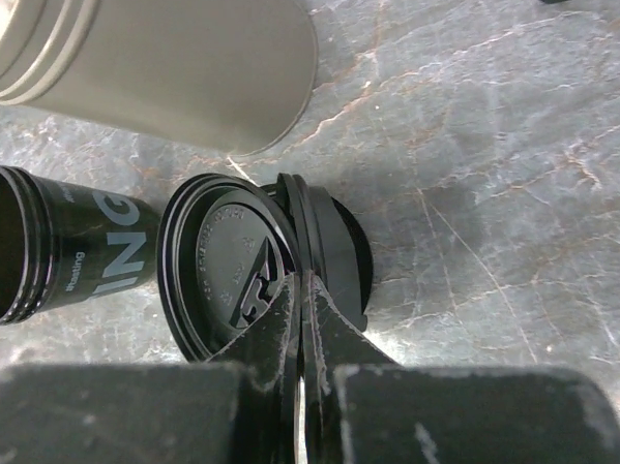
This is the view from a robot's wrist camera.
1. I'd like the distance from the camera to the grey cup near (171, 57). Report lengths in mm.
178 millimeters.
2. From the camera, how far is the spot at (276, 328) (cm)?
9.6 centimeters.
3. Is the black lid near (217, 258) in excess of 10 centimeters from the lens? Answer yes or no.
Yes.
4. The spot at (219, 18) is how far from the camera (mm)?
188 millimeters.
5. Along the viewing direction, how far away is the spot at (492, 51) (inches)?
8.3 inches.
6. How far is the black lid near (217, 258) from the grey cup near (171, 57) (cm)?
8.6 centimeters.
